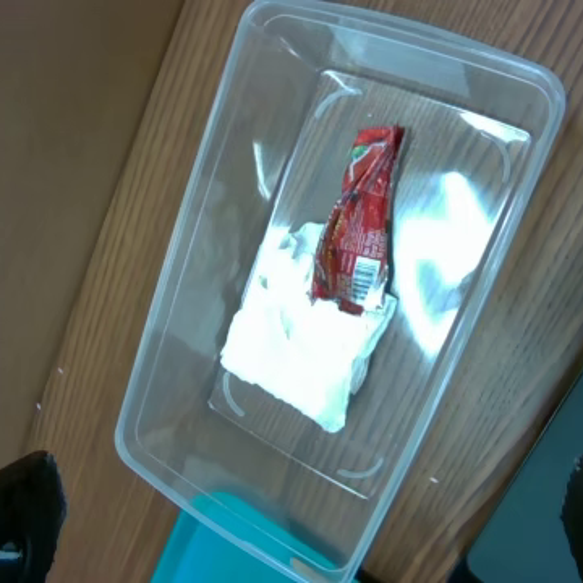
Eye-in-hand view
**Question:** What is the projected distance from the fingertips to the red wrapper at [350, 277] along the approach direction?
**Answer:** 25.5 centimetres.

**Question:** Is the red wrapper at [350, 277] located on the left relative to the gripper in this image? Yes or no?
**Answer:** No.

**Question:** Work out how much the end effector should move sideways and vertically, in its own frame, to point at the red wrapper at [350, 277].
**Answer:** Right: 2.5 centimetres, down: 6.9 centimetres.

